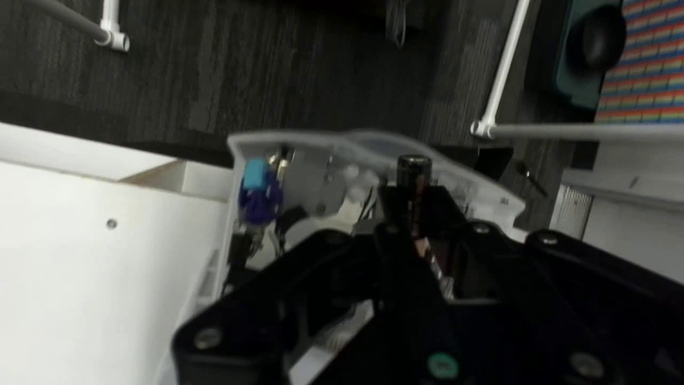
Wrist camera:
please estimate depth for point x=612, y=250
[millimeters]
Answer:
That's 1199 millimetres.
please estimate depth for point x=56, y=339
[millimeters]
Answer:
That's 315 millimetres.
please estimate depth for point x=138, y=275
[millimeters]
Answer:
That's 322 millimetres.
